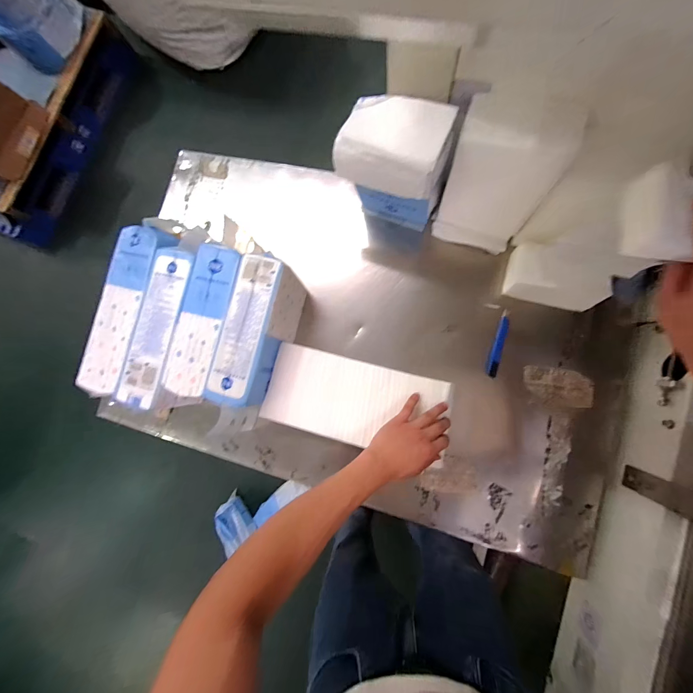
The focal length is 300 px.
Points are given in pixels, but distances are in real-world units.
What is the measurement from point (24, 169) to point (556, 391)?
2.193 metres

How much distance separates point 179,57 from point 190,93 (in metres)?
0.146

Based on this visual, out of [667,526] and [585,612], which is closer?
[667,526]

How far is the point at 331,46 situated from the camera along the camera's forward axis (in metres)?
1.373

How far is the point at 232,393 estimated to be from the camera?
52.2 centimetres

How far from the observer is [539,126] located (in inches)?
17.33

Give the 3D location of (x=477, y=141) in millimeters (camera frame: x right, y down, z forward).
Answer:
(190, -297, 430)

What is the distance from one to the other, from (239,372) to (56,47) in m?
1.887

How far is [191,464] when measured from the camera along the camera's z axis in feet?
5.460

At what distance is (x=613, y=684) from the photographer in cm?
47.6

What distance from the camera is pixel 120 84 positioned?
152.9cm

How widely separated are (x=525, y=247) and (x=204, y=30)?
6.199 feet

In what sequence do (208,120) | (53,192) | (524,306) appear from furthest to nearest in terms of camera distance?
1. (208,120)
2. (53,192)
3. (524,306)

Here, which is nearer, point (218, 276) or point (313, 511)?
point (313, 511)

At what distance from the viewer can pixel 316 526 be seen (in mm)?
360

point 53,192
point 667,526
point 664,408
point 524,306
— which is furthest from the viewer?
point 53,192

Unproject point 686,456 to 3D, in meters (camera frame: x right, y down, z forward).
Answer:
(0.528, 0.170, 0.461)

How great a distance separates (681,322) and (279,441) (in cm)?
65.3

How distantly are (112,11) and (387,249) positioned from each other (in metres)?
1.874

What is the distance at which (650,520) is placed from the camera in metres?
0.487

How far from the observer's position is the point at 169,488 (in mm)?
1628

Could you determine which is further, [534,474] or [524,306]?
[524,306]

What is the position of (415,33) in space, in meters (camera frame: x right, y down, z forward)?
(0.096, -0.438, 0.416)
